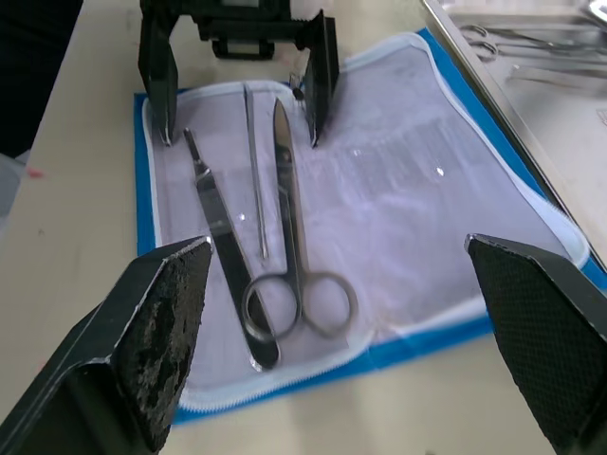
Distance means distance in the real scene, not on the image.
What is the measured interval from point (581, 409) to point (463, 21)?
11.77 inches

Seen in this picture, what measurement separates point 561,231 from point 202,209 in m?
0.161

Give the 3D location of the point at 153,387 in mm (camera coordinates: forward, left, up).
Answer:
(65, 26, -28)

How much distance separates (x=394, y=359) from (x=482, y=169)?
109 millimetres

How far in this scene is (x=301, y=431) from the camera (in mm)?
127

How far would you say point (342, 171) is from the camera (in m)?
0.188

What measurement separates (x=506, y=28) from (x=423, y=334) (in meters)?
0.267

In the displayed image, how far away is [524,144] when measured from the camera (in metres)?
0.209

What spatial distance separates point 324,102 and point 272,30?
57mm

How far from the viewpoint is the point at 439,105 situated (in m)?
0.211

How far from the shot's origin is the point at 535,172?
0.199 metres

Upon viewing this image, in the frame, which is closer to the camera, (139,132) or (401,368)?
(401,368)

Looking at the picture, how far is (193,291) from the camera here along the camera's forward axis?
3.39 inches

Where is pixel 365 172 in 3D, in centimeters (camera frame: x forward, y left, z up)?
(18.9, -3.2, 2.6)

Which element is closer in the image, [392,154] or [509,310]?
[509,310]

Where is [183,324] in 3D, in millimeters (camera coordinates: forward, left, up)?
(78, 25, -21)

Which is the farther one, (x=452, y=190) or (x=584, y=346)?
(x=452, y=190)

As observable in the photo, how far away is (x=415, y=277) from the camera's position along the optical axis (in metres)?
0.163

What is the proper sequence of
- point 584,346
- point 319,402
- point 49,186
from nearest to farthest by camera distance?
point 584,346, point 319,402, point 49,186

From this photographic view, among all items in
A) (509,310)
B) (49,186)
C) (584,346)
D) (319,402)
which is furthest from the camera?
(49,186)

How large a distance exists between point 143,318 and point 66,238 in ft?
0.385

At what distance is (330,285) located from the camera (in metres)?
0.155

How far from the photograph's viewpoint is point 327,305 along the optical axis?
0.493ft
